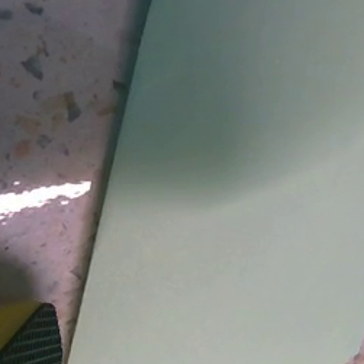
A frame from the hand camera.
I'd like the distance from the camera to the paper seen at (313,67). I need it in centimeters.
10.9 centimeters.
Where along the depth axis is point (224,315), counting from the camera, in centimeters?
12.7 centimeters.
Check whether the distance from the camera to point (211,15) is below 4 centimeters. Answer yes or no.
No.
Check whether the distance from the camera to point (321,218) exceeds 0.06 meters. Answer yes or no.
Yes.
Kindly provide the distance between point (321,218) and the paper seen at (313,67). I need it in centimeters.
3.9 centimeters.
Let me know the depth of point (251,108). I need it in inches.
4.1 inches.
